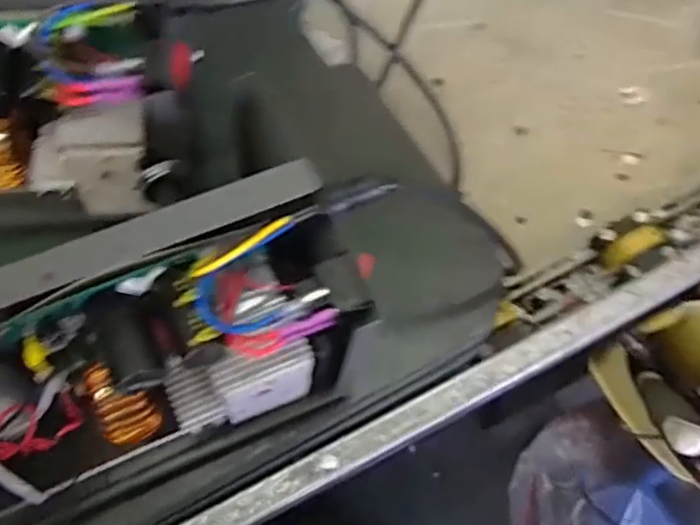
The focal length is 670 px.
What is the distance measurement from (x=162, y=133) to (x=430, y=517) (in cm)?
96.6

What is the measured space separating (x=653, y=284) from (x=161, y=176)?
389 mm

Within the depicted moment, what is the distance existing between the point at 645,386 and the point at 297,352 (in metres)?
0.39

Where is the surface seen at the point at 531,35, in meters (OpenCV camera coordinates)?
(0.192, -0.244, 0.747)

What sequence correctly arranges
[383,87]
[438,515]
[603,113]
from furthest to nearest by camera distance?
[438,515] → [603,113] → [383,87]

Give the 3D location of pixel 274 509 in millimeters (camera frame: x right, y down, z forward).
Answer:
(-53, 170, 460)

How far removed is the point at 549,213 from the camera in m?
0.67

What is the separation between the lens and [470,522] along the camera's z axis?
3.893 ft

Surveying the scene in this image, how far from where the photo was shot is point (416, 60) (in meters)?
0.72

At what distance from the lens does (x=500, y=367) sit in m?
0.51

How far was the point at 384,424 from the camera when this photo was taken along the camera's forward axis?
487 millimetres

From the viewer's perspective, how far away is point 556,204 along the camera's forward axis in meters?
0.67

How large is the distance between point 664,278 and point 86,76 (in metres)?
0.45

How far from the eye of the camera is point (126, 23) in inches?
15.94

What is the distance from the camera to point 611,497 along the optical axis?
31.51 inches

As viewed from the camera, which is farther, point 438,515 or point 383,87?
point 438,515

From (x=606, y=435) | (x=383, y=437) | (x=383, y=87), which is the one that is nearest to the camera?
(x=383, y=437)

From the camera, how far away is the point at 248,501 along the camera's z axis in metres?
0.46

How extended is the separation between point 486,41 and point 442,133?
0.466 ft

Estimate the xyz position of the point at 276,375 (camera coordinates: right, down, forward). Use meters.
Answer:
(-0.042, 0.063, 0.373)

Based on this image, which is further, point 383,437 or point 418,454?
point 418,454

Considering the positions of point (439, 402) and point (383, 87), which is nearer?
point (439, 402)

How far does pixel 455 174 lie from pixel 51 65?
1.336 ft
